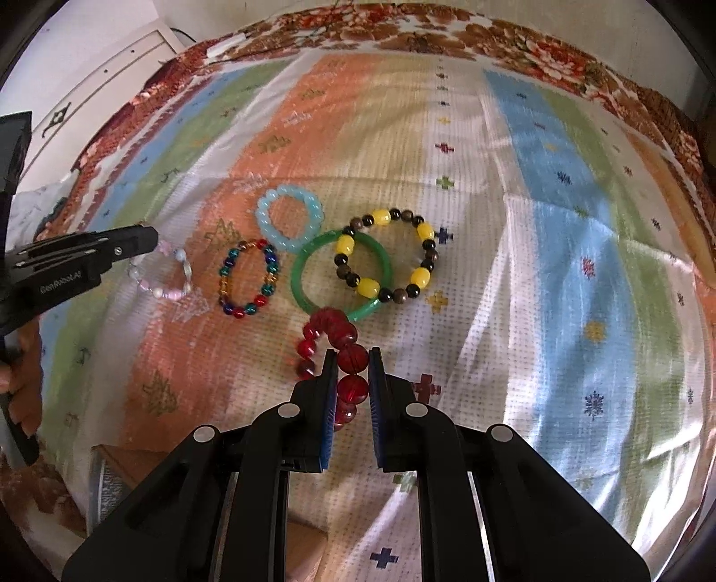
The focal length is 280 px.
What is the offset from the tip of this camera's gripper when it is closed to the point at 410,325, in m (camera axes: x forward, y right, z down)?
(0.046, 0.033, -0.016)

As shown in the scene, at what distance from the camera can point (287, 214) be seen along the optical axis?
224mm

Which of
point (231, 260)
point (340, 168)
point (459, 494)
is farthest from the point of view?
point (340, 168)

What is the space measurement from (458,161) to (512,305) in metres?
0.151

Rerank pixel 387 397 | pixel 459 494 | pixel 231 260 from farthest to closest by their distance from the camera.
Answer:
1. pixel 231 260
2. pixel 387 397
3. pixel 459 494

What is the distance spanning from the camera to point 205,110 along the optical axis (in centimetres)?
35.9

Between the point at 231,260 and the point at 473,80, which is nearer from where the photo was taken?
the point at 231,260

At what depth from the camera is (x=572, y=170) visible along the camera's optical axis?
22.6cm

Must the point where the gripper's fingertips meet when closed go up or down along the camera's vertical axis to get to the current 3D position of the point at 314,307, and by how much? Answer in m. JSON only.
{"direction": "up", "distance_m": 0.027}

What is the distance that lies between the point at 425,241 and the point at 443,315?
0.184 ft

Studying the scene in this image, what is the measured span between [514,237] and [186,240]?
0.293 metres

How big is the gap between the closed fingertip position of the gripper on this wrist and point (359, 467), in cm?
6.5

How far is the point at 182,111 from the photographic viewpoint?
385 mm

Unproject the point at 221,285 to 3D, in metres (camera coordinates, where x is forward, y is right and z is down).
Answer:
(0.202, -0.109, -0.006)

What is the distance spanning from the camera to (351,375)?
11.8 centimetres

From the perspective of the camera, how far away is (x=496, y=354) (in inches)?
6.26

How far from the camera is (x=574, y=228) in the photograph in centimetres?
19.0

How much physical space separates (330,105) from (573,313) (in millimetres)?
362

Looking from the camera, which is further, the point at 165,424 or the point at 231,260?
the point at 231,260

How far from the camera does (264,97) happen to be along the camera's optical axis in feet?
1.120

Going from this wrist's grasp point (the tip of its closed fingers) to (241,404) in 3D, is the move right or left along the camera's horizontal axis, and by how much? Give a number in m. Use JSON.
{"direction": "left", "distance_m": 0.078}

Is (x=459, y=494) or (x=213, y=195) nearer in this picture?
(x=459, y=494)

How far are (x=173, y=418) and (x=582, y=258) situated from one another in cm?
35.8

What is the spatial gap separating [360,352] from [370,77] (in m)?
0.426

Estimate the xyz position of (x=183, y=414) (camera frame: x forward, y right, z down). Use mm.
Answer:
(158, -127, 89)

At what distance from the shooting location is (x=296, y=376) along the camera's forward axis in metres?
0.168

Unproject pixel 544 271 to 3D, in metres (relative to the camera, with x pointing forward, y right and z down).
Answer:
(0.179, 0.146, -0.017)
